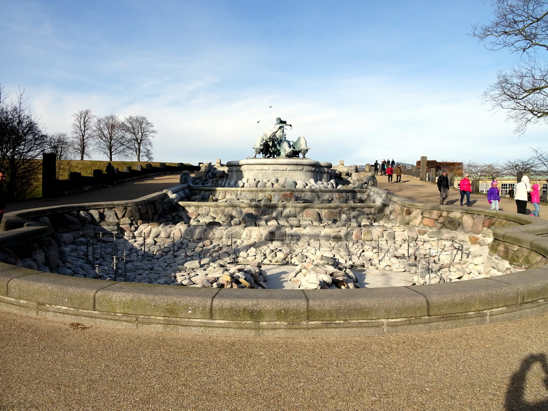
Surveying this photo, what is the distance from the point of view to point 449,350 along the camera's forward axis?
2.97 meters

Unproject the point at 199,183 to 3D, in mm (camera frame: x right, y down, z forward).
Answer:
(-3792, -1109, 19156)

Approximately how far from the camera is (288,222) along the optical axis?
40.7ft

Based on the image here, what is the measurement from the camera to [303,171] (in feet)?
58.7

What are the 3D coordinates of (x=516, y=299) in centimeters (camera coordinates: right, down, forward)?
(231, 89, 356)

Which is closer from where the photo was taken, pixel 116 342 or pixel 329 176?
pixel 116 342

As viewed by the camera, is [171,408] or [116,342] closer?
[171,408]

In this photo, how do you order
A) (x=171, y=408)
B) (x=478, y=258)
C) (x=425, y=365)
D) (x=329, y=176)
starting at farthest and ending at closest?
(x=329, y=176), (x=478, y=258), (x=425, y=365), (x=171, y=408)

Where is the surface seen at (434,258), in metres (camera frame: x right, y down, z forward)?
(4.15, 1.38, 9.69)

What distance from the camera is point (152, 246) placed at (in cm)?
1038

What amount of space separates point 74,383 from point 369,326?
2.28 m

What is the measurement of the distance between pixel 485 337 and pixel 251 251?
7.08m

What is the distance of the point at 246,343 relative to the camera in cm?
305

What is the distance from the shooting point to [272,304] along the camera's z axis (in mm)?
3189

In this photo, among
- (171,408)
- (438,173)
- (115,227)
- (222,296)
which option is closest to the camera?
(171,408)

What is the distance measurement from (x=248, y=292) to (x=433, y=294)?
1662mm

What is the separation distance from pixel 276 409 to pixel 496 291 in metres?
2.44

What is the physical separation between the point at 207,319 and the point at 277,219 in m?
9.47

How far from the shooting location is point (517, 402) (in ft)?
7.46

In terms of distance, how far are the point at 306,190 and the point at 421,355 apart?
12552mm

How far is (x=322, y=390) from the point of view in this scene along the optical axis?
2.43 metres

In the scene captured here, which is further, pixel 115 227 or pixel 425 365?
pixel 115 227

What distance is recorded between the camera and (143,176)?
2975 centimetres
